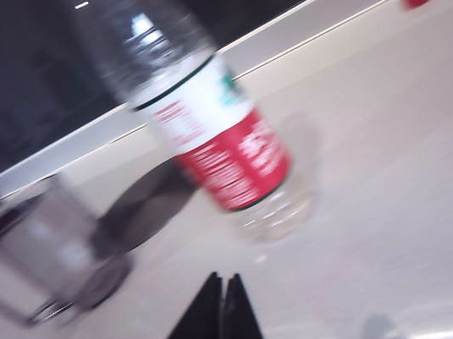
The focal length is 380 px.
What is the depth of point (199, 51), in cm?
21.9
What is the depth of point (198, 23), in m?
0.640
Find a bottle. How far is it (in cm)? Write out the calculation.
Pixel: (161, 67)
Edges: (131, 107), (215, 45)
Apparent size = sqrt((215 - 131)**2 + (107 - 45)**2) = 104 px
True size ~ 6.2 cm
Distance = focal length * true size / apparent size = 380 * 6.2 / 104 = 22.7 cm
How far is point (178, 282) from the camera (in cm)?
29.6
